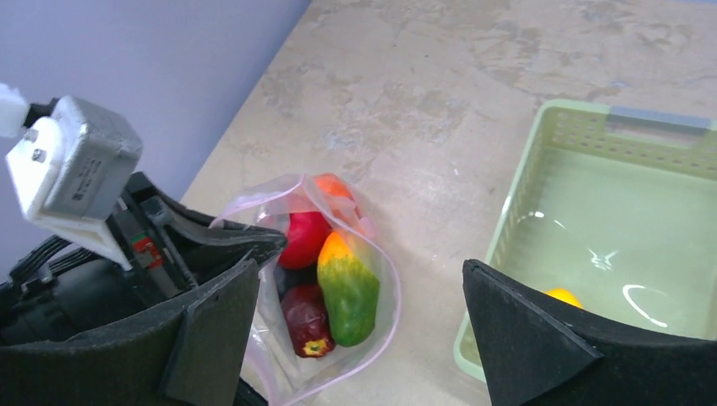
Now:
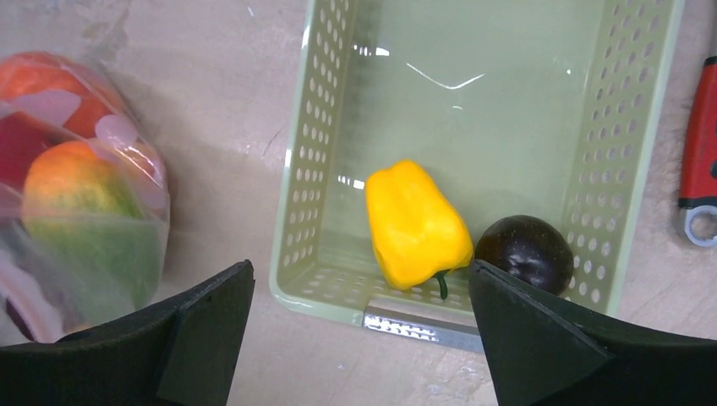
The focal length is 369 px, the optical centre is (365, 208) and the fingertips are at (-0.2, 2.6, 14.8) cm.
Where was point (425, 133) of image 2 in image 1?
[575, 275]
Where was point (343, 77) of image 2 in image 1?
[515, 224]
